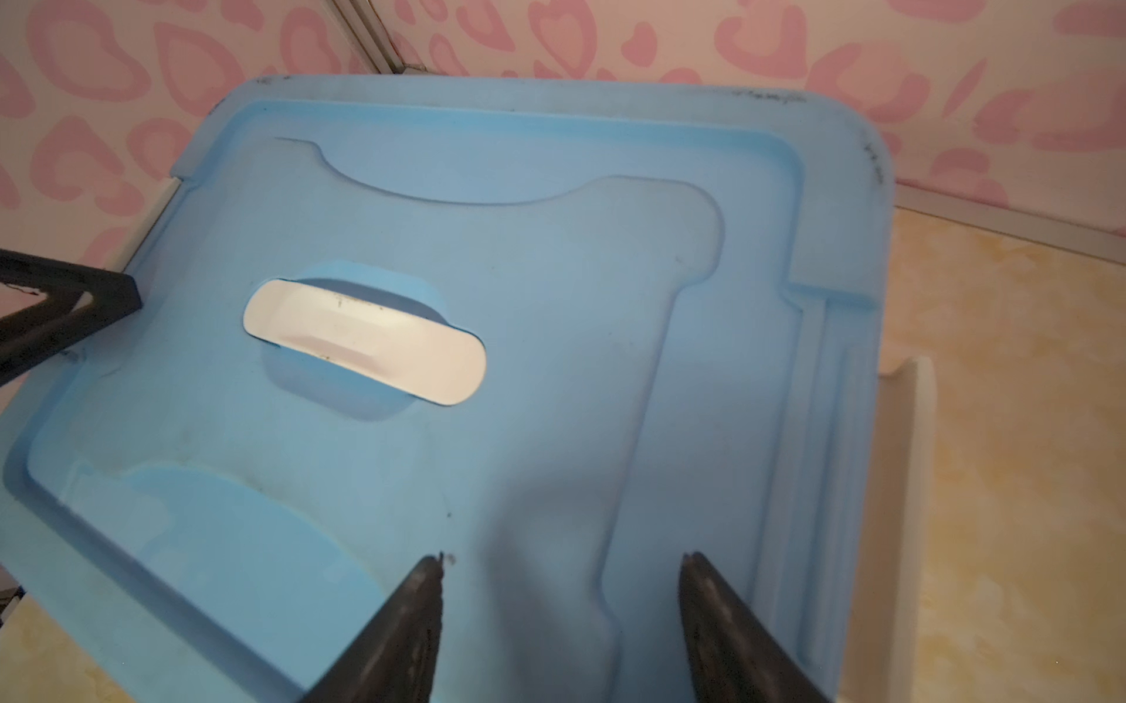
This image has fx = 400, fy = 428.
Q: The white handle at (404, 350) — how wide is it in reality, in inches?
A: The white handle at (404, 350): about 0.9 inches.
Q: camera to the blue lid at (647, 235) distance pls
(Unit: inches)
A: It's 5.2 inches away.
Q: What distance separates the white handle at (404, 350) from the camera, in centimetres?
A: About 13.7 centimetres.
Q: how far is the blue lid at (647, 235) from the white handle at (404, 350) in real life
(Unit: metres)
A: Straight line: 0.090 metres.
